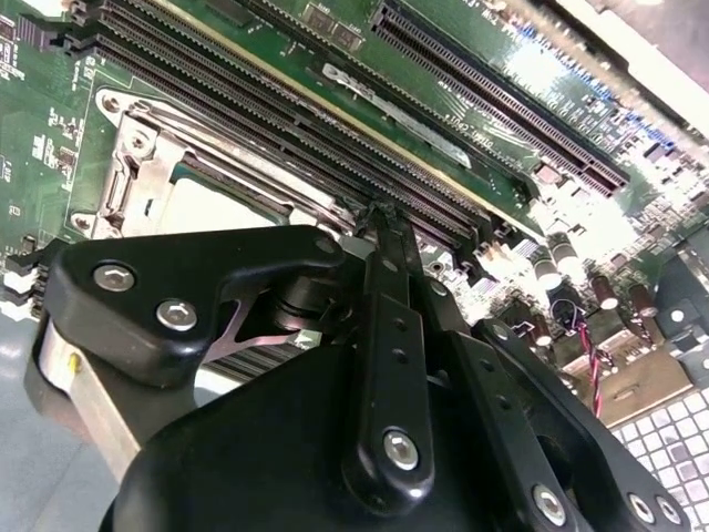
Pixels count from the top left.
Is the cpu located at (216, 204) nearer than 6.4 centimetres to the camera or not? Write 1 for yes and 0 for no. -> 0
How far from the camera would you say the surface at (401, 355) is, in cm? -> 8.5
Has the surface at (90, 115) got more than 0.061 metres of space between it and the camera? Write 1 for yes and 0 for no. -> 1
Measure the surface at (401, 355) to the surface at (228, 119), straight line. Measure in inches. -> 3.8
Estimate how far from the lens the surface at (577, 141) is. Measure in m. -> 0.127
